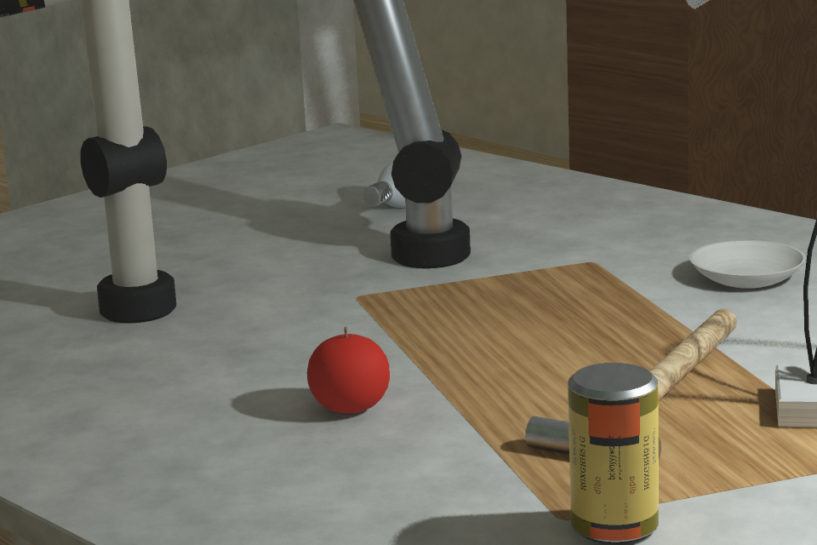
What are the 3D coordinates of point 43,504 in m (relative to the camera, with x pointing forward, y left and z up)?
(1.477, 0.294, -0.187)

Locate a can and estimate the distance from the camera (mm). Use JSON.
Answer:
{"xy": [614, 452], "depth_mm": 1335}

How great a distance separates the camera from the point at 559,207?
7.241 feet

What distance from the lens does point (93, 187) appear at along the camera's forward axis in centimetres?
186.1

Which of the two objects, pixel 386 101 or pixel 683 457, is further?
pixel 386 101

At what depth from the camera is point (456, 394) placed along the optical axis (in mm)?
1656

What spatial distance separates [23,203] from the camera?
3369mm

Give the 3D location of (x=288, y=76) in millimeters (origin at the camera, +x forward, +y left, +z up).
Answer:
(2726, 178, 291)

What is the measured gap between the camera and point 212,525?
1425 millimetres

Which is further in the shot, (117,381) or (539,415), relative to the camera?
(117,381)

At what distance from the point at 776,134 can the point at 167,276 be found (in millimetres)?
1893

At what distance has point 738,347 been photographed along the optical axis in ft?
5.69

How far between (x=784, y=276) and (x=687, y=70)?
146.9 centimetres

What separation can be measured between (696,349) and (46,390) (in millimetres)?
604

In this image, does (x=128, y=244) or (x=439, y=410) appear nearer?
(x=439, y=410)

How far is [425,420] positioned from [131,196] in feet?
1.44

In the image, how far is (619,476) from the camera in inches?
52.77

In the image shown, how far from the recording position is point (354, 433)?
1583mm
